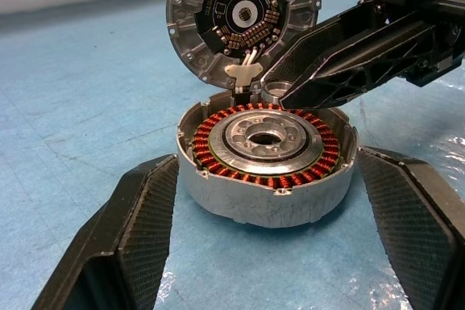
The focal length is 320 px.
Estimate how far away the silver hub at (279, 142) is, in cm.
15.7
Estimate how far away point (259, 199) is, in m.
0.13
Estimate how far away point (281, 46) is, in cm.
18.7
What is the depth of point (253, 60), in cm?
18.8
